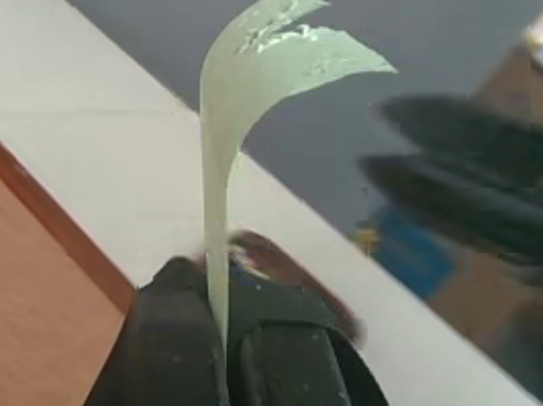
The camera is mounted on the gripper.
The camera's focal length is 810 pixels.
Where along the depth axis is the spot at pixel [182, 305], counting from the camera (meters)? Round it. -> Depth: 0.08 m.
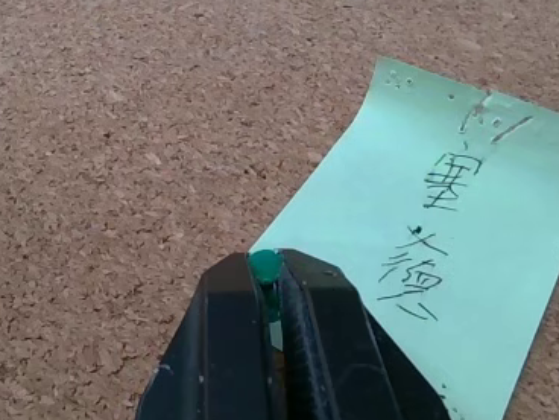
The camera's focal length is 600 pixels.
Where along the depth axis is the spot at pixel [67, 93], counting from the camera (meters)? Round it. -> Depth: 0.15 m.
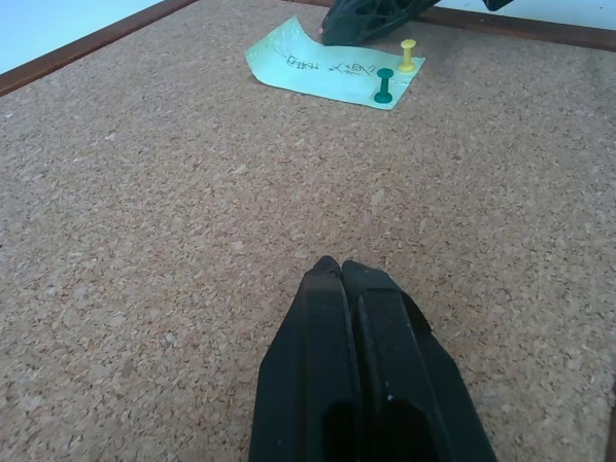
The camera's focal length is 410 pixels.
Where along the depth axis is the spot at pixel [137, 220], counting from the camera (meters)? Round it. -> Depth: 0.13 m.
